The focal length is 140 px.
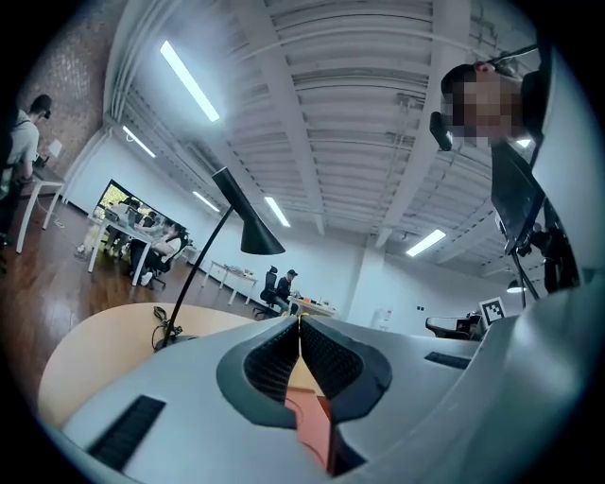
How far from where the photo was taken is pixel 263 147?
2332mm

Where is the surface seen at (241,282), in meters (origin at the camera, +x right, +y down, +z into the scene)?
(-1.845, 1.286, 4.021)

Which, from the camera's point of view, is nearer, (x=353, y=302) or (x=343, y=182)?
(x=343, y=182)

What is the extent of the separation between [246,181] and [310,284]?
10.302 feet

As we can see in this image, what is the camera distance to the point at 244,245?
1.302 ft

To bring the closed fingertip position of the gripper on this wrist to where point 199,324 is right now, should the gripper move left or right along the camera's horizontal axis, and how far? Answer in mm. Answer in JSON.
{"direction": "left", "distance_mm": 399}

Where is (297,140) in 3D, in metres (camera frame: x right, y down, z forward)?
(-0.075, -1.423, 1.793)

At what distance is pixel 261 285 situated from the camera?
3.998m

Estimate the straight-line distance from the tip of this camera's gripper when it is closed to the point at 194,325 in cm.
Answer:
55.9

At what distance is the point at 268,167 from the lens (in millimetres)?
2794

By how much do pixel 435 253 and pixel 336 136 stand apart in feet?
13.173

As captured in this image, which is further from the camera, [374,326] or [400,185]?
[374,326]

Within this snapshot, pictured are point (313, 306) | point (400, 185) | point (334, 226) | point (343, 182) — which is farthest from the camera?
point (334, 226)

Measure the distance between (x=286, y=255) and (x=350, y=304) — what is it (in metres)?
2.244

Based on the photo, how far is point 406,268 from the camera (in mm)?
3387

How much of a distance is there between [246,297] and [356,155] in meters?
4.355

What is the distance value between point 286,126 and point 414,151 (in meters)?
1.668

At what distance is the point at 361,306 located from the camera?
3188 millimetres

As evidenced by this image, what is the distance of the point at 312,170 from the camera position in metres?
2.380

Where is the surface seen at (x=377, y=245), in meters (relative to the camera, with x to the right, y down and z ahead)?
(2.049, 0.151, 3.622)

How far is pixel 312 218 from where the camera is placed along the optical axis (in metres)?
4.203

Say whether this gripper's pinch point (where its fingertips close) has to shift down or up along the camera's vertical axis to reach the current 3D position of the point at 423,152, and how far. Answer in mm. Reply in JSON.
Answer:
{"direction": "up", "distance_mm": 1070}

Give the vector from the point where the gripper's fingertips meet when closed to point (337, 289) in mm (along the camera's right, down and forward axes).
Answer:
(900, 1267, 3473)

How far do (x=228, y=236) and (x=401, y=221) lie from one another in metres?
5.406

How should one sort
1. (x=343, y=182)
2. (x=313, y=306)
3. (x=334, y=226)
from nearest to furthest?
(x=343, y=182)
(x=313, y=306)
(x=334, y=226)

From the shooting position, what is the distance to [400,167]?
5.860 feet

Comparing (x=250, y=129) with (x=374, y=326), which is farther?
(x=374, y=326)
